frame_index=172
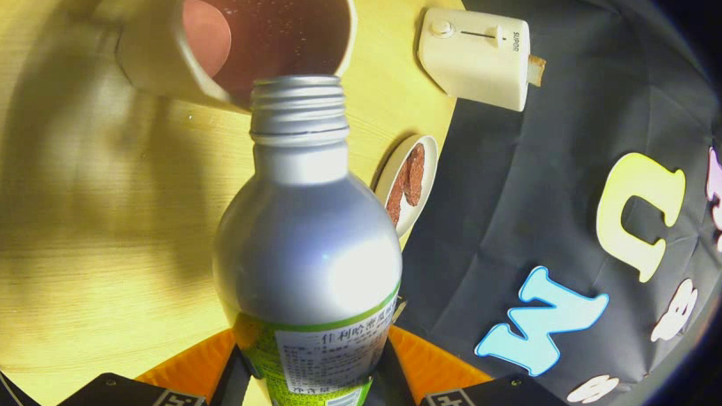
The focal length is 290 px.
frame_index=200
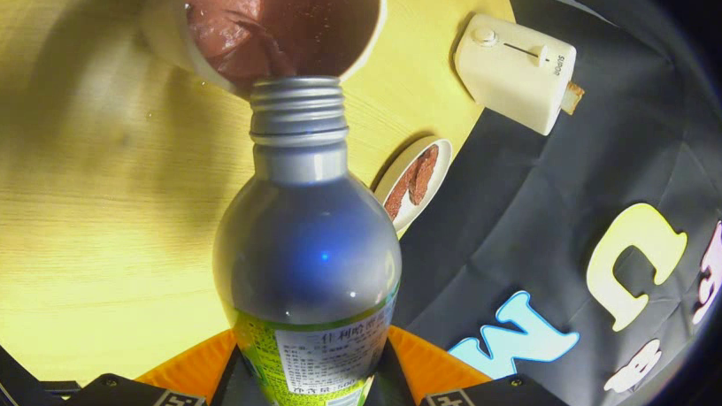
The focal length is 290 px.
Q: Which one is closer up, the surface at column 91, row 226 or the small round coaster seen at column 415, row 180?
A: the surface at column 91, row 226
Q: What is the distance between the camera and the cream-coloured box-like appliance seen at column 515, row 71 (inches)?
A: approx. 13 inches
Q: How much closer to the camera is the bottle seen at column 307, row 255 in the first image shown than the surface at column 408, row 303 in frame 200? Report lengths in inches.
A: 27 inches
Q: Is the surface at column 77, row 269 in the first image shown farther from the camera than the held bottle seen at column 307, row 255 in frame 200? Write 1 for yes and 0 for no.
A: 1
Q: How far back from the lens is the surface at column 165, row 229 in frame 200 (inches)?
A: approx. 9 inches
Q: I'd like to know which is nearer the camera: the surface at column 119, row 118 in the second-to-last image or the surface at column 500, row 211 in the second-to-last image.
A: the surface at column 119, row 118 in the second-to-last image
